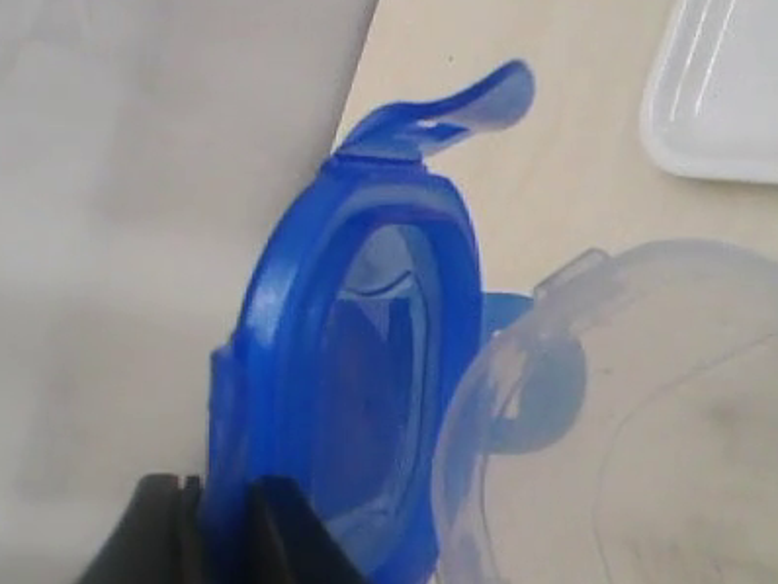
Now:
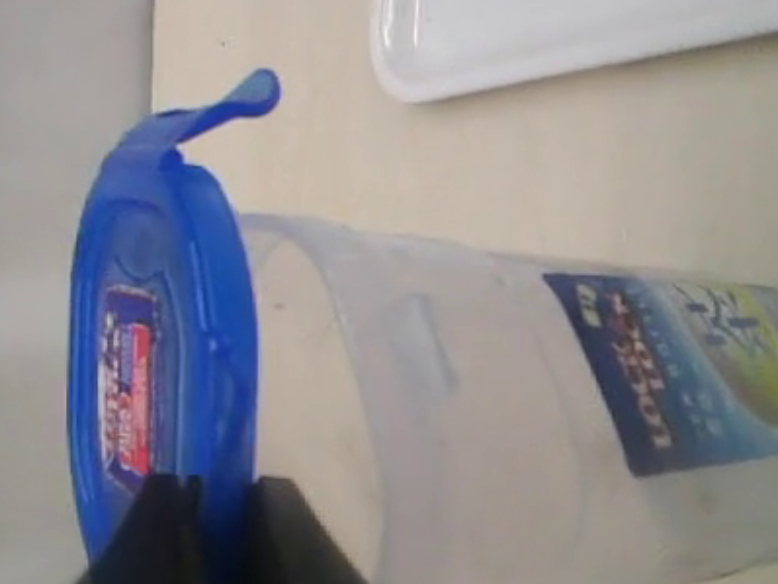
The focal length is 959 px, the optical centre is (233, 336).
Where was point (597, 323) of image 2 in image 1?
out of view
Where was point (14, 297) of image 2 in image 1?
[164, 257]
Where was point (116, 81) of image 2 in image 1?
[319, 69]
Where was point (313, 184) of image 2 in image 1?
[523, 227]
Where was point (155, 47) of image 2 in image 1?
[367, 46]
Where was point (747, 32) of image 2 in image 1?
out of view
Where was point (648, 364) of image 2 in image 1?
out of view
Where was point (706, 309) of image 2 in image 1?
out of view
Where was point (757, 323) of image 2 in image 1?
out of view
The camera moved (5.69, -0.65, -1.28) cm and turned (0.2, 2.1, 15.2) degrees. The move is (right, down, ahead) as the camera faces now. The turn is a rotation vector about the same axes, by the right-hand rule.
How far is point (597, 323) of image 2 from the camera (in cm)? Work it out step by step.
Same point in image 1: out of view, so can't triangulate
Estimated depth: about 16.6 cm
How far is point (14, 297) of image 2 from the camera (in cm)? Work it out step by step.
Same point in image 1: (164, 257)
Lens distortion: small
Corrected for the turn = (164, 257) rotated by (-0.2, -2.1, -15.2) degrees = (111, 286)
Shift in x = 111 - 14 = 97 px
Pixels from centre = 111 - 233 = -122 px
Depth = (focal length * move right - pixels from centre * move ahead) / shift = (959 * 5.69 - (-122) * (-1.28)) / 97 = (5456.71 - 156.16) / 97 = 5300.55 / 97 = 54.6 cm
